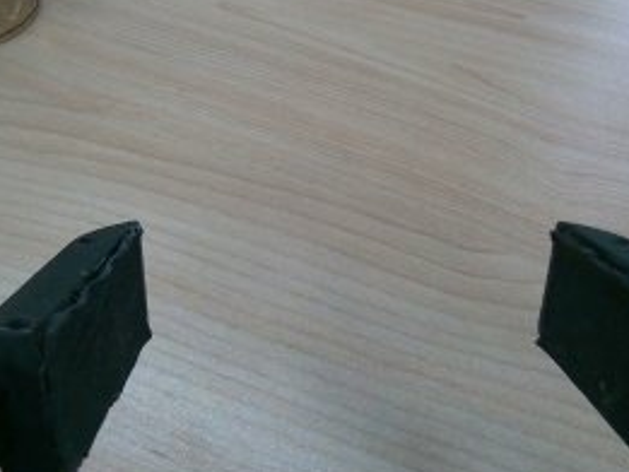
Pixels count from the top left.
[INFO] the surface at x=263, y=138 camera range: 0.198 meters
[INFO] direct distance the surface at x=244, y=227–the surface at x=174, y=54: 0.100 meters
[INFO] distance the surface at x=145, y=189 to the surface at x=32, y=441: 0.124 meters
